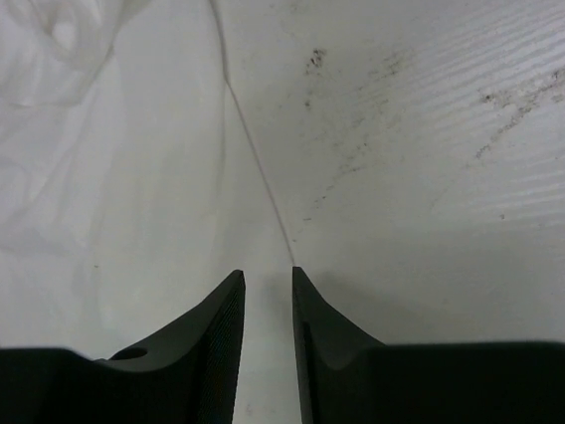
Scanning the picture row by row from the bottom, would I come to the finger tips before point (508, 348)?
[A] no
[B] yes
[A]
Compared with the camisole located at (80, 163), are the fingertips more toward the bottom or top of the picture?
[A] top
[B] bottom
[B]
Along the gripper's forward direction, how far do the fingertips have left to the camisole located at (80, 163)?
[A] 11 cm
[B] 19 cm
[A]
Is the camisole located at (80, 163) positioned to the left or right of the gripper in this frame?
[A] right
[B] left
[B]
